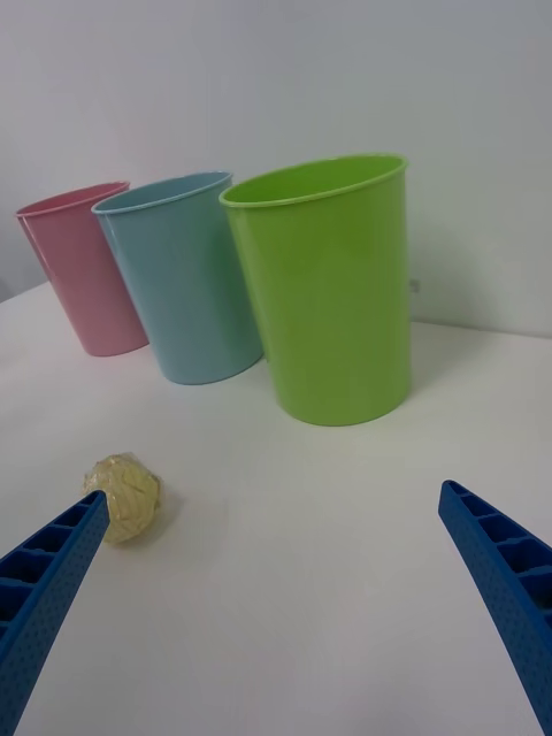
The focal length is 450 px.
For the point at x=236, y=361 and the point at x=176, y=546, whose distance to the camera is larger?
The point at x=236, y=361.

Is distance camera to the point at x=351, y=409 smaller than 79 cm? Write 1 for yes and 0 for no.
1

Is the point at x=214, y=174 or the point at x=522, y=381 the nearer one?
The point at x=522, y=381.

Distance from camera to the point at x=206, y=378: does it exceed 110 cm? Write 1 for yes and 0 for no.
0

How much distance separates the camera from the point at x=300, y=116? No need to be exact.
About 53 cm.

